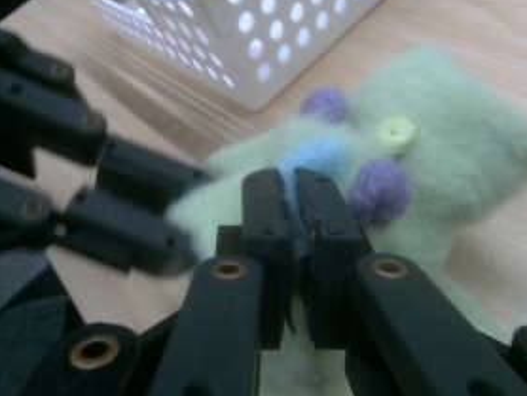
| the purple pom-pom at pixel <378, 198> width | 0.5 in |
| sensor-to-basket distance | 7.2 in |
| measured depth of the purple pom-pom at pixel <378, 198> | 3.5 in |
